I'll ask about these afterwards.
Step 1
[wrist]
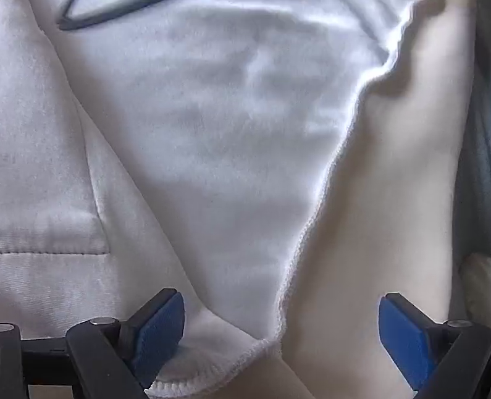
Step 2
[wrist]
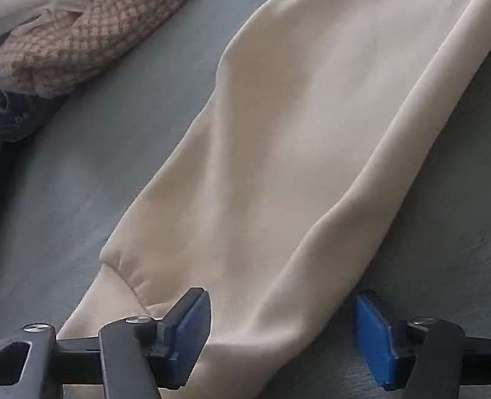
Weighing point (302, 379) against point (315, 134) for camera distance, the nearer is point (302, 379).
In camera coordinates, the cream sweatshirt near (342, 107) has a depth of 183 millimeters.
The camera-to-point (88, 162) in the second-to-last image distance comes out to 178 millimeters.
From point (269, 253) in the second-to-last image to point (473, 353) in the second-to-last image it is 141 millimeters.
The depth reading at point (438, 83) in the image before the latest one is 325 millimeters.
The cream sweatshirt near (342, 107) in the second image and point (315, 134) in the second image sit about 16 millimeters from each other.
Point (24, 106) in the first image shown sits 171 millimeters from the camera.
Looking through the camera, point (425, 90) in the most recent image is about 144 millimeters away.
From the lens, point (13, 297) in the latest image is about 330 millimeters away.
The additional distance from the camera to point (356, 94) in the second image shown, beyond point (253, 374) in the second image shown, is 43 millimeters.
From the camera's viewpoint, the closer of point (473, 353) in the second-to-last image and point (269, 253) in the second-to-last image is point (473, 353) in the second-to-last image.
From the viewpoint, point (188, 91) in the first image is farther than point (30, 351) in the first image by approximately 150 millimeters.
